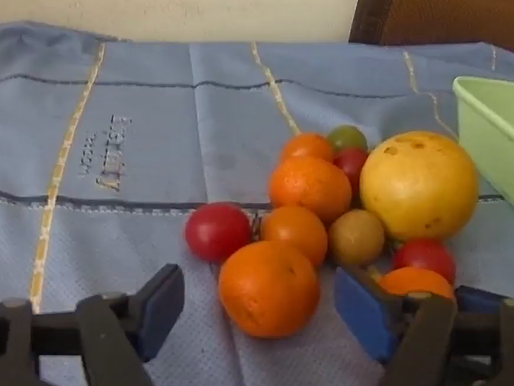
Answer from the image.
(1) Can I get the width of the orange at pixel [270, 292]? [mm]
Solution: That'd be about 34 mm.
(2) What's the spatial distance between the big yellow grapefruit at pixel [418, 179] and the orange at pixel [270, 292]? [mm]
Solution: approx 97 mm
